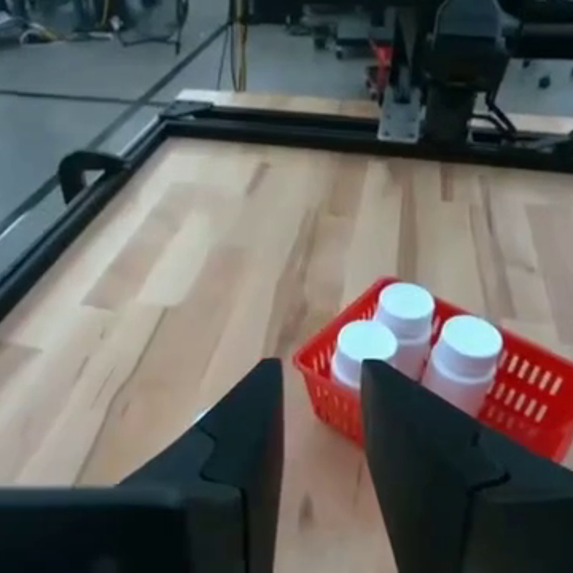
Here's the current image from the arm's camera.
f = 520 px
Suppose the red basket seen at column 543, row 392 gets nudged to the right in the picture; would it end up more centred?
no

After turning this image 90 degrees to the left, is the white bottle seen at column 468, row 347 in the bottom or top half?
top

Turning the image 90 degrees counterclockwise, in which half would the red basket seen at column 543, row 392 land, bottom or top?
top

When laying out callouts, which side of the white bottle seen at column 468, row 347, left or right, is nearer the gripper?
left

